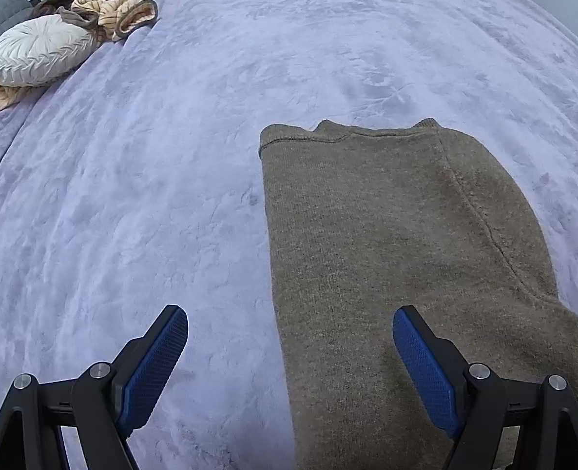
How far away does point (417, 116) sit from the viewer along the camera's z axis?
11.21 inches

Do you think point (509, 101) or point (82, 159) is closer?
point (509, 101)

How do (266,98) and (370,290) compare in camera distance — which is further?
(266,98)

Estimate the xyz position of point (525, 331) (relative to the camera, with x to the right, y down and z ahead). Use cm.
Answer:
(13.6, 5.7, 12.8)

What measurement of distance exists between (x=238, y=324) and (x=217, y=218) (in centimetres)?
9.7

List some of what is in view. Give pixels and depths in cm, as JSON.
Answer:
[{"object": "bed", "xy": [141, 187], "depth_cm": 30.0}]

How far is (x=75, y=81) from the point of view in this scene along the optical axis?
20.37 inches

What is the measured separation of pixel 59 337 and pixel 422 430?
0.313 meters

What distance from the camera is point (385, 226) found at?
18.7 centimetres

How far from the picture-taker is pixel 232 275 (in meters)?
0.229

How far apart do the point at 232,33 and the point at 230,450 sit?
0.570 m

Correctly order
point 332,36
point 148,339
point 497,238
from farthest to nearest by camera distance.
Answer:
point 332,36 → point 497,238 → point 148,339

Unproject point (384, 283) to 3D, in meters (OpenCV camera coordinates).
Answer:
(0.055, 0.028, 0.167)

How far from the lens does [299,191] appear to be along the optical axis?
0.210 metres

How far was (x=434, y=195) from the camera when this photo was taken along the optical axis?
0.195 metres

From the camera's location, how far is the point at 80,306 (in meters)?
0.236

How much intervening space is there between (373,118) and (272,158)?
0.130 m

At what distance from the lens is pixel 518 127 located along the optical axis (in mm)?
255
